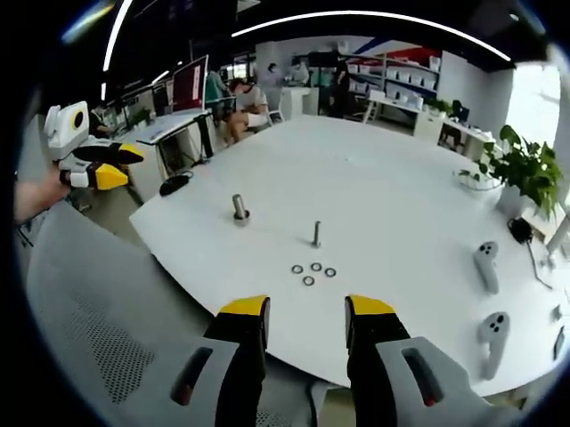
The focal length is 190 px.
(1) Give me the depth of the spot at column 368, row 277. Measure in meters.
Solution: roughly 0.29 meters
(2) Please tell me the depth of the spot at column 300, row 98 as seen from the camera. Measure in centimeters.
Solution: roughly 340 centimeters
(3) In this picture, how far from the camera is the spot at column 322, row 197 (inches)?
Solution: roughly 18 inches
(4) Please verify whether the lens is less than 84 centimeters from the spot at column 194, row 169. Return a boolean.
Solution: true
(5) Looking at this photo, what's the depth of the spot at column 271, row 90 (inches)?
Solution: roughly 108 inches
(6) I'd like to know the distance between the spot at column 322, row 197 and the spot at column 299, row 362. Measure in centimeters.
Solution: roughly 35 centimeters
